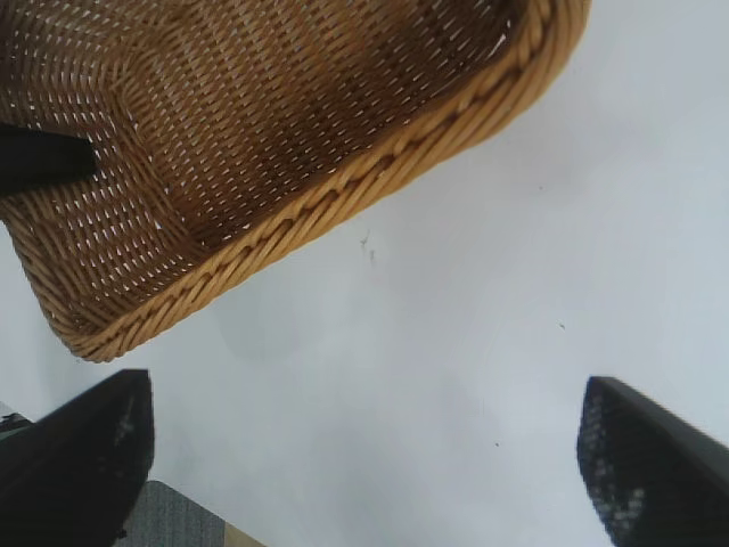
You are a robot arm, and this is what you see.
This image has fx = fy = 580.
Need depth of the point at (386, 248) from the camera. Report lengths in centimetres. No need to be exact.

33 cm

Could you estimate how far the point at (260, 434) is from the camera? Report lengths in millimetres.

402 mm

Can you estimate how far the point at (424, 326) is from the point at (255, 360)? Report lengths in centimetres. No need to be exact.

13 cm

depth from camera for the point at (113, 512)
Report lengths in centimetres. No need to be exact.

10 cm

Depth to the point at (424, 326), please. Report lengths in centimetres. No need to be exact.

32 cm

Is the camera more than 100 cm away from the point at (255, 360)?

no

